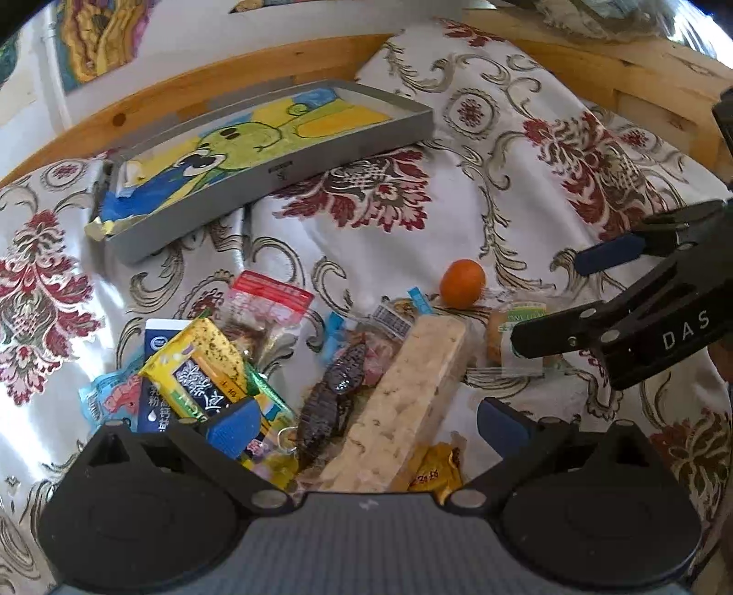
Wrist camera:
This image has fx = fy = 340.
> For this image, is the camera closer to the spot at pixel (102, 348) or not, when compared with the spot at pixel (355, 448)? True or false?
False
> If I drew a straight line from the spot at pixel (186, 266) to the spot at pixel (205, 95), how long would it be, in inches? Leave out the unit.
12.1
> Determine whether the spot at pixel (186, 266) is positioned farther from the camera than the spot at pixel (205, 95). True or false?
False
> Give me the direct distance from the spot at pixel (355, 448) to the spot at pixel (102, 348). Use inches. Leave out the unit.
8.9
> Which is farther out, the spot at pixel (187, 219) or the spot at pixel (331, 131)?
spot at pixel (331, 131)
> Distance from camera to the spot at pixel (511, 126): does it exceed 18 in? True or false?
False
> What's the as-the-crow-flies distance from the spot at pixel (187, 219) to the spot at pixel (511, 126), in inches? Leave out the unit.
13.0
